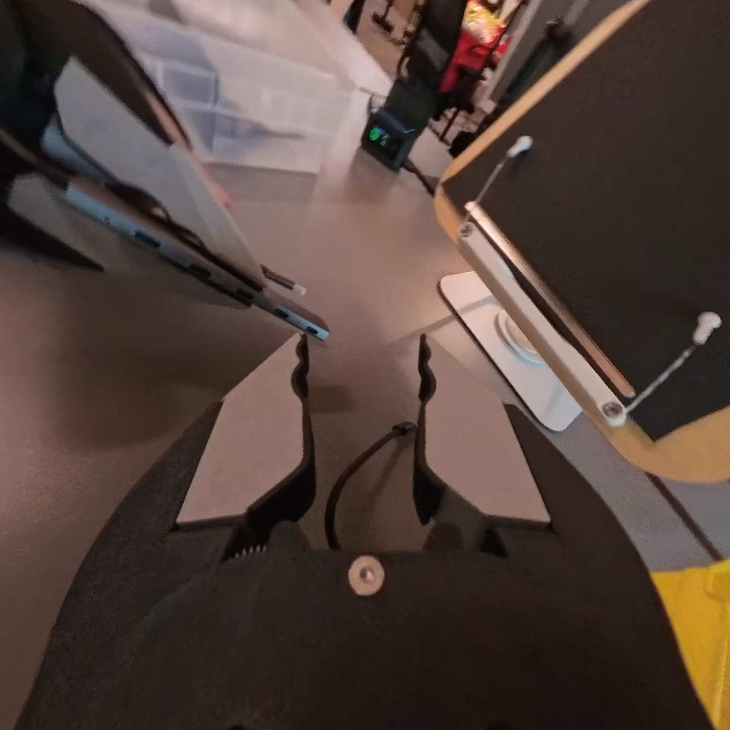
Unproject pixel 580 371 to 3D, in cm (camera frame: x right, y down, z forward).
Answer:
(16.8, 0.5, 23.9)

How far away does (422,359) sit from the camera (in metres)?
0.13

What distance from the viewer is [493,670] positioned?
4.0 cm

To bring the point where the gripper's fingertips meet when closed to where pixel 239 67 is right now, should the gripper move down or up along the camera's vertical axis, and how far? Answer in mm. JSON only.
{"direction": "up", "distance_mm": 239}

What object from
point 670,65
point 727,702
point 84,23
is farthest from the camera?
point 670,65

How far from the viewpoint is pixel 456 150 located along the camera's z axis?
2.53 meters

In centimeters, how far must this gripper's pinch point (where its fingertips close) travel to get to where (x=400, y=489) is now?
13.3

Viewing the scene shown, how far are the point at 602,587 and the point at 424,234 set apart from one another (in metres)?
0.45

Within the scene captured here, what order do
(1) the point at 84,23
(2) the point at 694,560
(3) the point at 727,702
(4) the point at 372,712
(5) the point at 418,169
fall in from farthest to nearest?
(5) the point at 418,169 > (2) the point at 694,560 > (3) the point at 727,702 > (1) the point at 84,23 > (4) the point at 372,712

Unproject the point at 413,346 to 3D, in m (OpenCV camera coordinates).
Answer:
(0.049, -0.019, 0.312)

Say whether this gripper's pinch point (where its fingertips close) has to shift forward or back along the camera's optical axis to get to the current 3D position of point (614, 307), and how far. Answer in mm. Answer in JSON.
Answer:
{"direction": "forward", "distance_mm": 91}

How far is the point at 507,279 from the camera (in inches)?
10.36

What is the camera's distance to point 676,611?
0.550ft

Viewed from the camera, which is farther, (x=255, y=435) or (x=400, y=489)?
(x=400, y=489)

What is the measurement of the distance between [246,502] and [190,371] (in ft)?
0.57

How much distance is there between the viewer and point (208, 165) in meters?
0.32

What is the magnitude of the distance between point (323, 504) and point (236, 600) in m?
0.16

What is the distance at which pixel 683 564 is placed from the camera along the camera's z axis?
1.011ft

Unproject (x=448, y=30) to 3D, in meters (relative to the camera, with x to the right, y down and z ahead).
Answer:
(0.514, -2.070, 1.894)

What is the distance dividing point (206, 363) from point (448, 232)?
0.25 metres

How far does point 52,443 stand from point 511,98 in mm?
902

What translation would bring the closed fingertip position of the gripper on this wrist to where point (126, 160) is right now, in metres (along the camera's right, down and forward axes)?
(-0.098, -0.069, -0.027)

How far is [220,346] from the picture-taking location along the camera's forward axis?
0.23 metres

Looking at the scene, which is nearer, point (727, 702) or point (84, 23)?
point (84, 23)

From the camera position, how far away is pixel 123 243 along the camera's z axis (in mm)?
137

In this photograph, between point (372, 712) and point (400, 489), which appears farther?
point (400, 489)

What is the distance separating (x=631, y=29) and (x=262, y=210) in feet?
1.13
